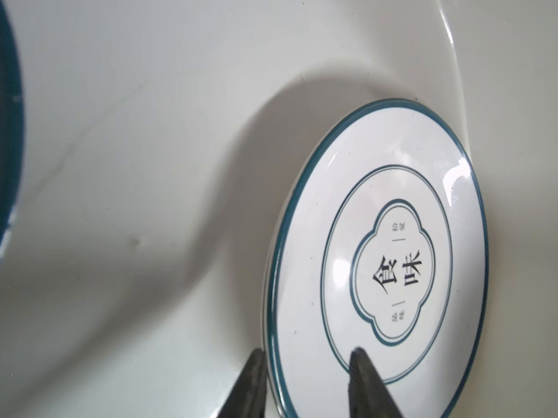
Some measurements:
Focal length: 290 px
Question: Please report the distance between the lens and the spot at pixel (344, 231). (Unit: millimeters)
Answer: 142 millimeters

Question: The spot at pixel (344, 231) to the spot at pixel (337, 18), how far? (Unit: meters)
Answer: 0.106 meters

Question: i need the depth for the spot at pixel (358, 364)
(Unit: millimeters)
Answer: 85 millimeters

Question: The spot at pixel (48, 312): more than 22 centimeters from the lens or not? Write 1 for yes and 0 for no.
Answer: 0

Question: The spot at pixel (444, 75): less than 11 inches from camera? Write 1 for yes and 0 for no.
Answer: 1

